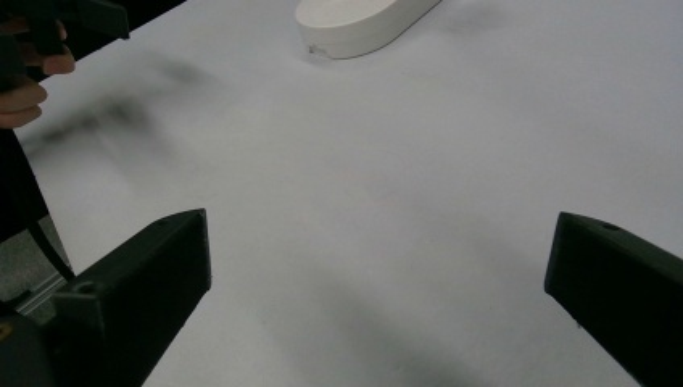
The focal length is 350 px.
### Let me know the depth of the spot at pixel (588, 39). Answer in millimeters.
About 227 millimeters

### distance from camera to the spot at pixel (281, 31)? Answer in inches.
About 14.1 inches

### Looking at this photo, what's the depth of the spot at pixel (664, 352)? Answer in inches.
About 2.4 inches

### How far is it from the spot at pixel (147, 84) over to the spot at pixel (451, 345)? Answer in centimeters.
About 38.1 centimeters

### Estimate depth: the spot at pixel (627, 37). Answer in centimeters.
About 21.8 centimeters

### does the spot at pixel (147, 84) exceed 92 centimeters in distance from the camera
No

